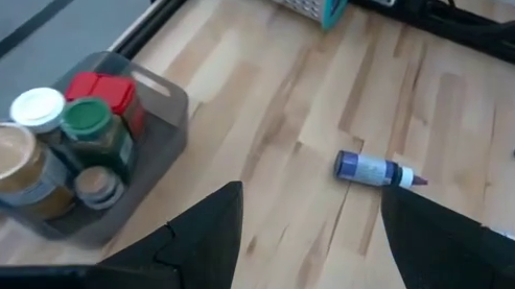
Input: Sliding the wide tan-lidded jar at [4, 164] straight sideways out of the frame, which way is the longer trip, right or left?
Output: right
Input: Does the right side of the frame lie nearer to the red box at [111, 88] than the left side does?
Output: no
Input: In a horizontally flipped, selfie-style version of this photo, is the red box at [111, 88] on the left or right?
Output: right
Input: For someone being photographed and looking back at this camera, is the green-lidded jar at [95, 128] on their left or right?
Output: right
